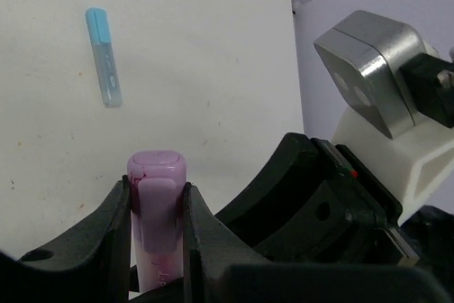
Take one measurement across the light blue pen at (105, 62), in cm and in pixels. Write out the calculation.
Real size ~ 11.7 cm
Edge pixels: (94, 8), (114, 106)
Size in the image = sqrt((114 - 94)**2 + (106 - 8)**2) = 100 px
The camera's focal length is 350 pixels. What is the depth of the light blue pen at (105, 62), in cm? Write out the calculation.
Depth = focal length * real size / size in the image = 350 * 11.7 / 100 = 40.9 cm
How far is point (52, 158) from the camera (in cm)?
37.2
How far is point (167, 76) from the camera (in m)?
0.498
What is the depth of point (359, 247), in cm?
13.2
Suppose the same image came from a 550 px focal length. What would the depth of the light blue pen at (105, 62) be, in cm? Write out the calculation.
Depth = focal length * real size / size in the image = 550 * 11.7 / 100 = 64.3 cm
